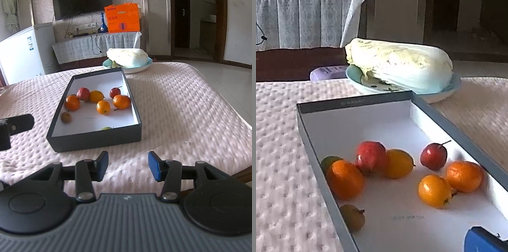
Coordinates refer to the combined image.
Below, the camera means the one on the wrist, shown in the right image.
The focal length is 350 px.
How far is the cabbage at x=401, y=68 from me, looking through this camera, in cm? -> 57.8 cm.
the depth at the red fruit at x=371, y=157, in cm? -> 36.3 cm.
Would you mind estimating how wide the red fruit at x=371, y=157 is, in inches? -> 1.2 in.
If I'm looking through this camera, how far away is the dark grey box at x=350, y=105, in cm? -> 49.6 cm.
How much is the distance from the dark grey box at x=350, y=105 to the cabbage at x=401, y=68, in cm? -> 14.1 cm.
